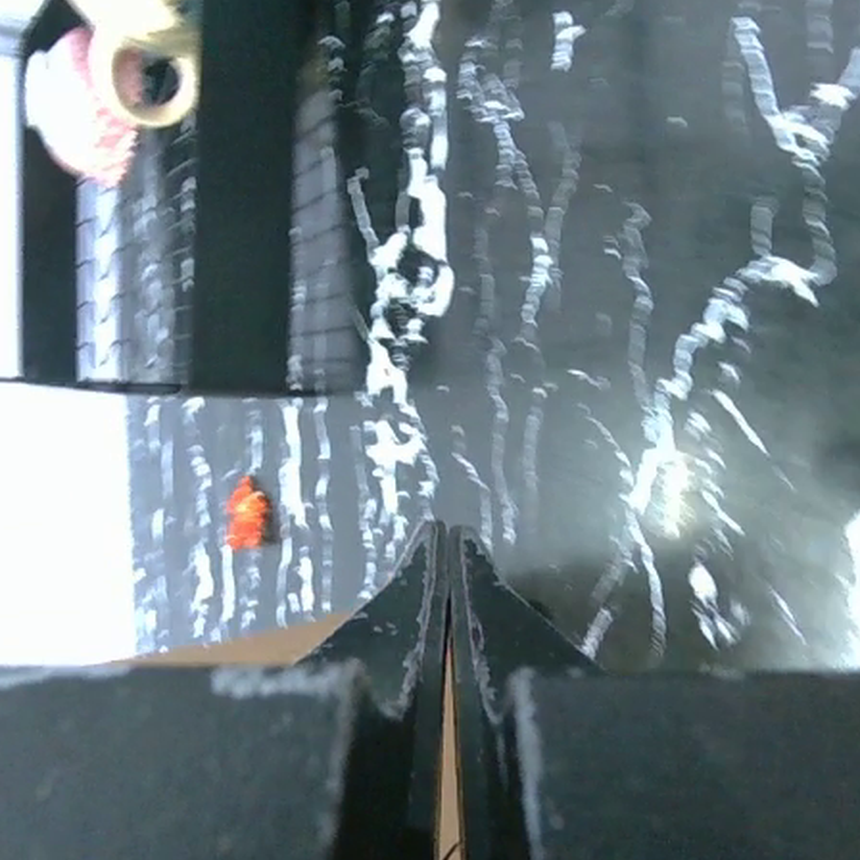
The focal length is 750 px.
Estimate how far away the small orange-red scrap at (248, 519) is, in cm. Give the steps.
Physical span ≈ 4.3 cm
Opposite edges: (248, 477), (248, 548)
Span in the image = 548 − 477 = 71 px
Distance = focal length × physical span ÷ span in the image = 750 × 4.3 ÷ 71 = 45.4 cm
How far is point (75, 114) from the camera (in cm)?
51.7
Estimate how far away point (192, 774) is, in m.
0.03
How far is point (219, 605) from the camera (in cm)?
52.5
